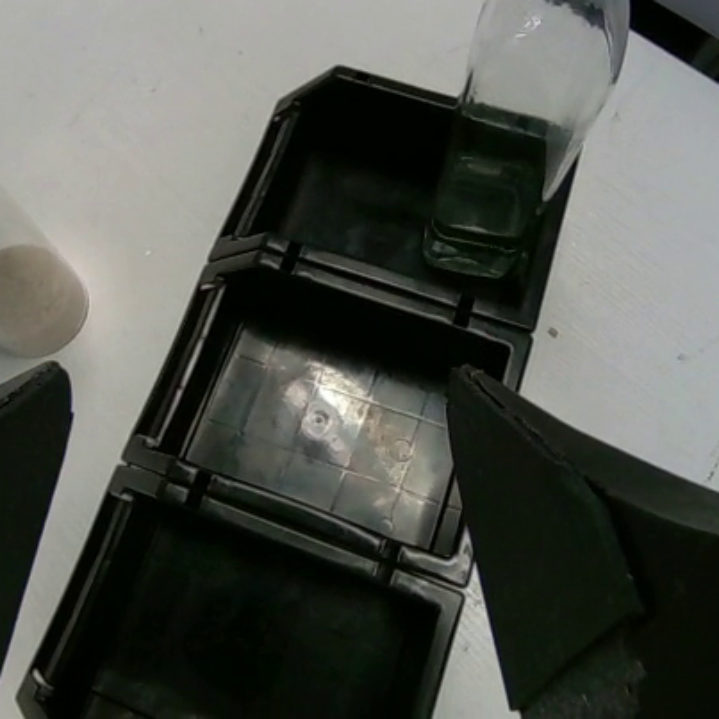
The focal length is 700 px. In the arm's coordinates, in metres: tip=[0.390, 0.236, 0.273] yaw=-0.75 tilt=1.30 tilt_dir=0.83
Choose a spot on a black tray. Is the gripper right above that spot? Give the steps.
Black tray: pixel (336, 193)
Where the gripper would land: (295, 497)
Offset right in the image ≈ 0.023 m
Offset up in the image ≈ 0.202 m
Image right, in the arm's axes = (cos(yaw), sin(yaw)) = (cos(-0.75), sin(-0.75)) = (0.732, -0.682)
Image up, in the arm's axes = (-sin(yaw), cos(yaw)) = (0.682, 0.732)
Move = offset right × image right + offset up × image up = 0.023 × (0.732, -0.682) + 0.202 × (0.682, 0.732) = (0.155, 0.132) m
Target = tip + move = (0.390, 0.236) + (0.155, 0.132) = (0.545, 0.368) m
Distance to move = √(0.155² + 0.132²) = 0.204 m
Lined up (within 0.02 m)? 0.204 ≥ 0.02, so no
